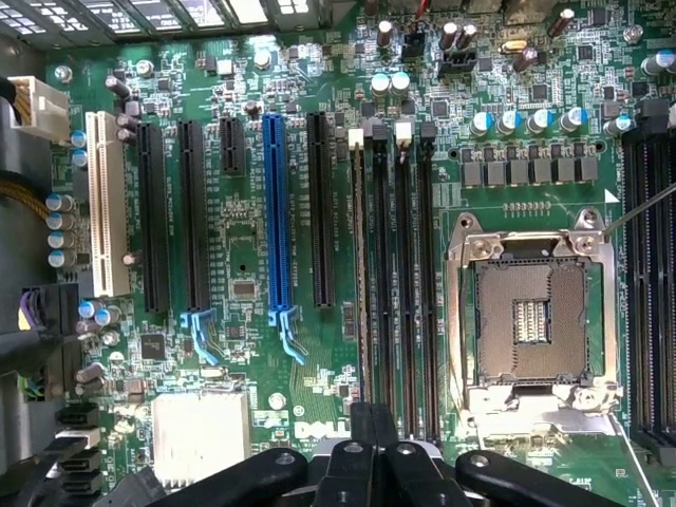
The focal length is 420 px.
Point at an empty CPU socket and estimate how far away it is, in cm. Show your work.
Position in the image: (531, 317)
Endpoints: (530, 260), (532, 382)
Size in pixels = sqrt((532 - 530)^2 + (382 - 260)^2) = 122 px
Physical size: about 5.7 cm
Depth = focal length * physical size / size in pixels = 420 * 5.7 / 122 = 19.6 cm
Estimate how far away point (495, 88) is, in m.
0.193
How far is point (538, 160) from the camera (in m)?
0.186
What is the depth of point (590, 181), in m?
0.191
